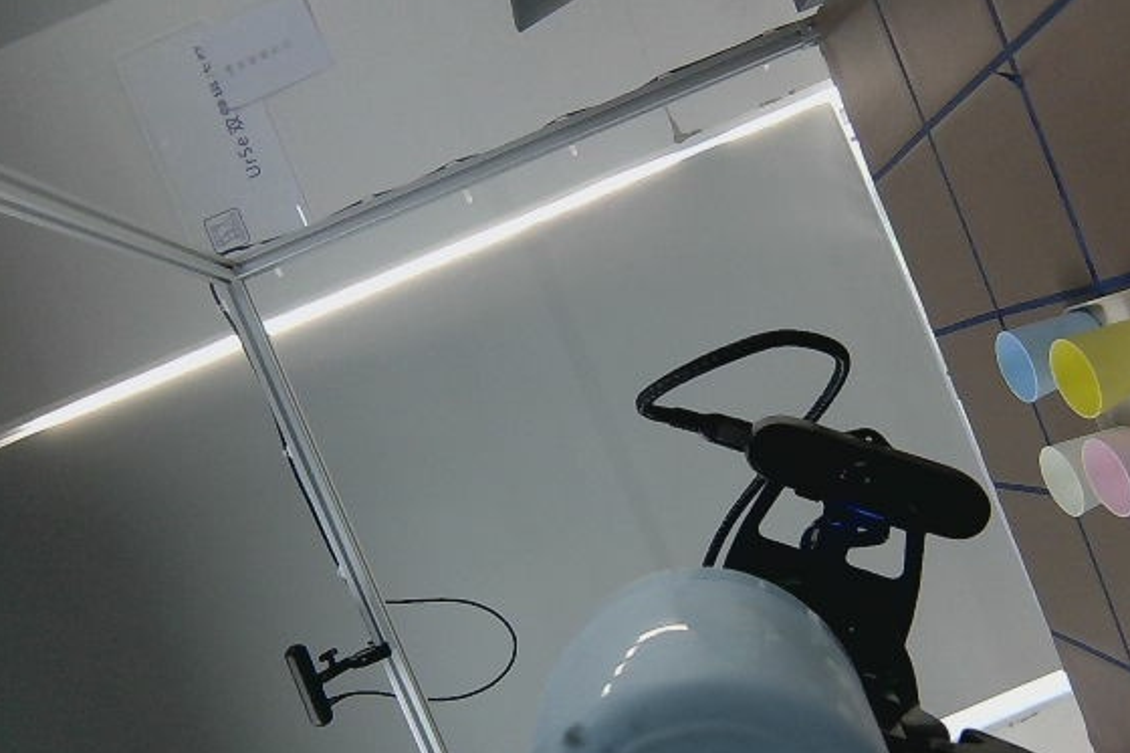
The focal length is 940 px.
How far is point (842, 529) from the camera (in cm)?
33.8
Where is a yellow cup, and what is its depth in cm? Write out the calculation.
Location: (1102, 366)
Opposite edges: (1103, 328), (1129, 394)
Span in the image = √((1129 - 1103)² + (394 - 328)²) = 71 px
Real span ≈ 6.1 cm
Depth = focal length · real span / span in the image = 940 · 6.1 / 71 = 80.8 cm
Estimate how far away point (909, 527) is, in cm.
33.5
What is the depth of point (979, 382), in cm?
128.4
